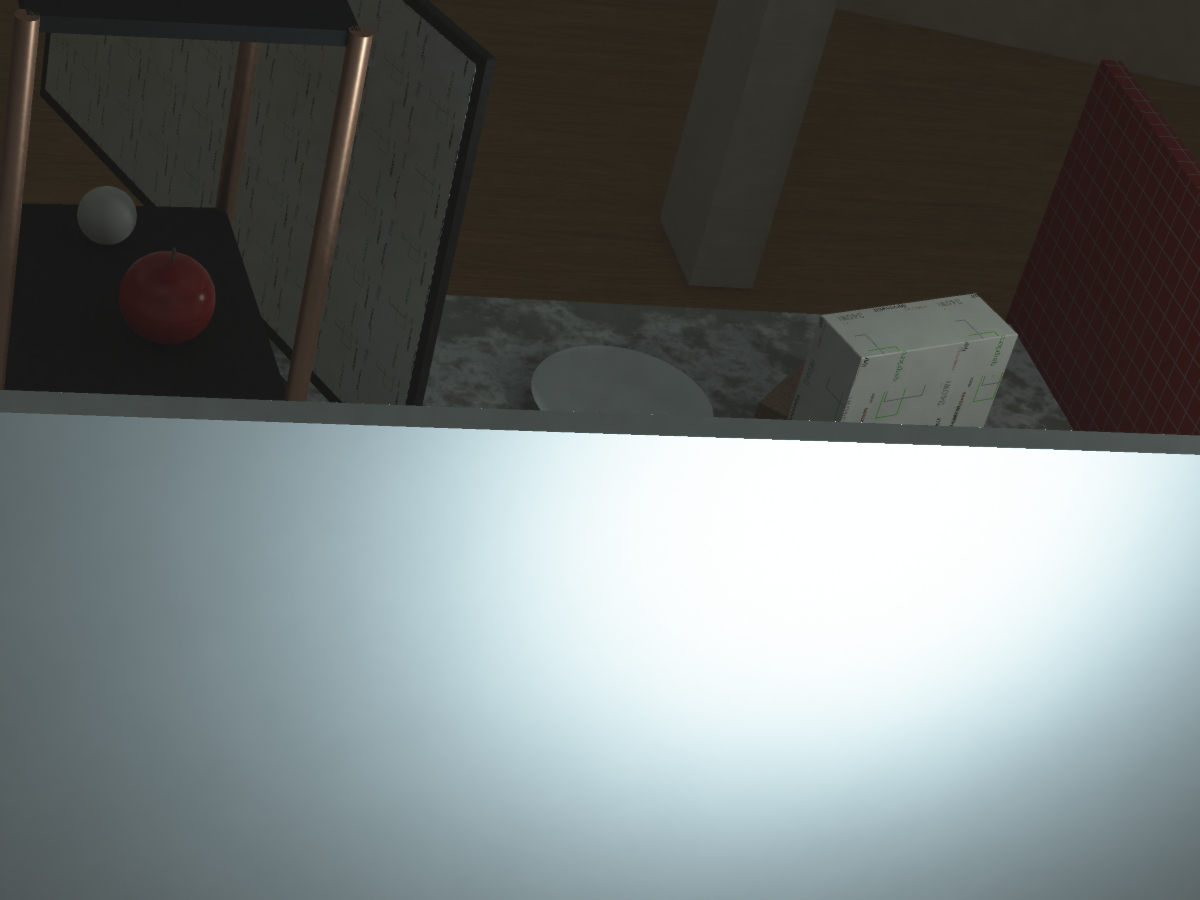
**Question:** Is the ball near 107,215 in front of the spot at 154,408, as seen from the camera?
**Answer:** No.

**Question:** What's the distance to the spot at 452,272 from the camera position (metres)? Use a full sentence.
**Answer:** Along the camera's viewing axis, the spot at 452,272 is 3.67 m out.

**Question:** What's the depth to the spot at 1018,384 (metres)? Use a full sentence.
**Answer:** Seen from the camera, the spot at 1018,384 lies at a depth of 2.42 m.

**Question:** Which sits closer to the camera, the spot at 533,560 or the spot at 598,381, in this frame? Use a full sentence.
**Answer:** Of the spot at 533,560 and the spot at 598,381, the lower depth value goes to the spot at 533,560.

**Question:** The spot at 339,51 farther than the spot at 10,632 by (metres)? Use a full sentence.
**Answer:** The depth of the spot at 339,51 minus the depth of the spot at 10,632 comes out to 0.36 m.

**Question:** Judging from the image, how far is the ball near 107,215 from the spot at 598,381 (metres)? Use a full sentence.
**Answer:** A string stretched from the ball near 107,215 to the spot at 598,381 would measure 0.63 m.

